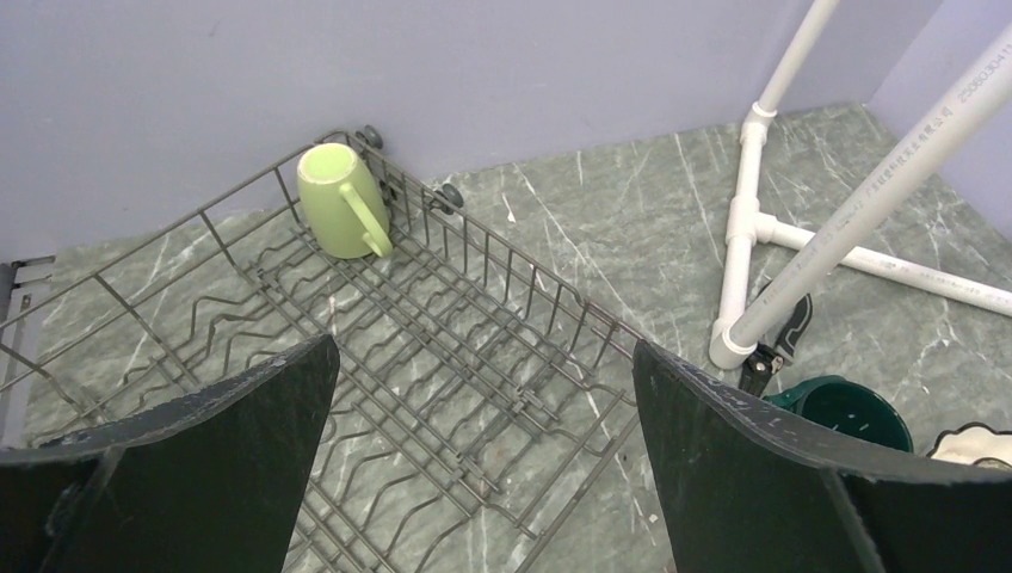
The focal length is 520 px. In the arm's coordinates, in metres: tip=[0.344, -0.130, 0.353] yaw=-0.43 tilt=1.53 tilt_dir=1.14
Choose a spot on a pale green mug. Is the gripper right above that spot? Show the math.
Pale green mug: at (339, 191)
Spot straight below the gripper: (470, 557)
Gap right in the image: about -0.142 m
Gap up in the image: about 0.293 m
Image right, in the arm's axes = (cos(yaw), sin(yaw)) = (cos(-0.43), sin(-0.43)) = (0.909, -0.417)
Image up, in the arm's axes = (-sin(yaw), cos(yaw)) = (0.417, 0.909)
Move = gap right * image right + gap up * image up = -0.142 * (0.909, -0.417) + 0.293 * (0.417, 0.909) = (-0.007, 0.326) m
New position = tip + move = (0.344, -0.130) + (-0.007, 0.326) = (0.337, 0.196) m
Distance to move = sqrt((-0.007)^2 + 0.326^2) = 0.326 m
Lined up (within 0.02 m)? 0.326 >= 0.02, so no
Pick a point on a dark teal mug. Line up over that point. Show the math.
Dark teal mug: at (834, 402)
Spot straight below the gripper: (470, 557)
Gap right in the image: about 0.310 m
Gap up in the image: about 0.117 m
Image right, in the arm's axes = (cos(yaw), sin(yaw)) = (cos(-0.43), sin(-0.43)) = (0.909, -0.417)
Image up, in the arm's axes = (-sin(yaw), cos(yaw)) = (0.417, 0.909)
Move = gap right * image right + gap up * image up = 0.310 * (0.909, -0.417) + 0.117 * (0.417, 0.909) = (0.331, -0.023) m
New position = tip + move = (0.344, -0.130) + (0.331, -0.023) = (0.675, -0.153) m
Distance to move = sqrt(0.331^2 + (-0.023)^2) = 0.332 m
Already lined up (within 0.02 m)? 0.332 >= 0.02, so no
